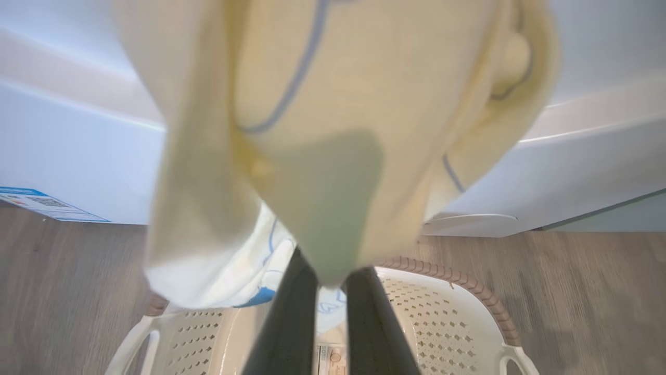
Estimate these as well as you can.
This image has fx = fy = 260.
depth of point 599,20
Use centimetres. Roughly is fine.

9 cm

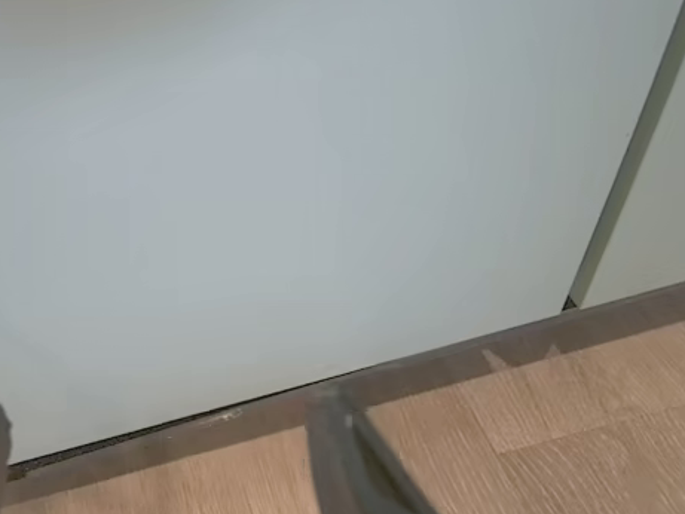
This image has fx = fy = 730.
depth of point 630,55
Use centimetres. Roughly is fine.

35 cm

